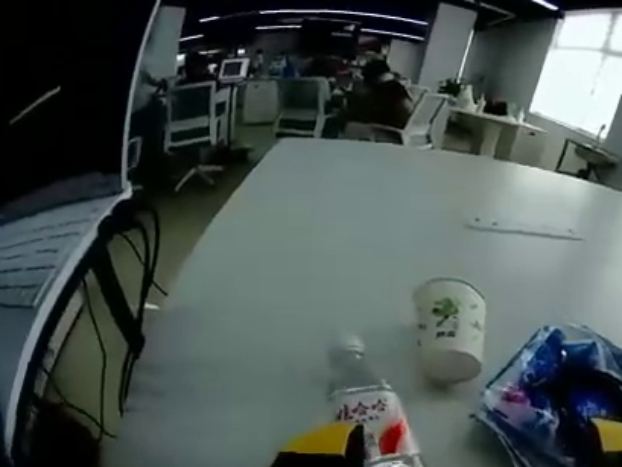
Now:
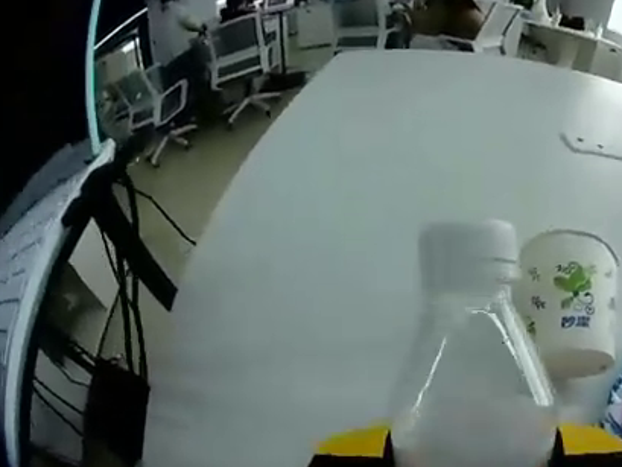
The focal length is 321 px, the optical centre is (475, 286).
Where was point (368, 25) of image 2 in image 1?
[309, 108]
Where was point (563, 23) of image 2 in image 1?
[487, 109]
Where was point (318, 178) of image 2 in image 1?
[267, 248]
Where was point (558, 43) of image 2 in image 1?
[482, 128]
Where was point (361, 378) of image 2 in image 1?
[300, 383]
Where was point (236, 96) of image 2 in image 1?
[184, 164]
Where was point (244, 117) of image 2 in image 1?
[189, 188]
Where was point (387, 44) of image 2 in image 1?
[323, 130]
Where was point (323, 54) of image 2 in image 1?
[265, 132]
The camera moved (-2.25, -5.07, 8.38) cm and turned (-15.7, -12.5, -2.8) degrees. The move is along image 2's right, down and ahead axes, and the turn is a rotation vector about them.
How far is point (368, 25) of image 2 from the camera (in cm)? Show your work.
Same point in image 1: (309, 108)
Lens distortion: too large to triangulate
Depth by eye: about 171.3 cm
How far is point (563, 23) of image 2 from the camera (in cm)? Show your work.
Same point in image 1: (487, 109)
Lens distortion: too large to triangulate
Depth by eye: about 243.6 cm
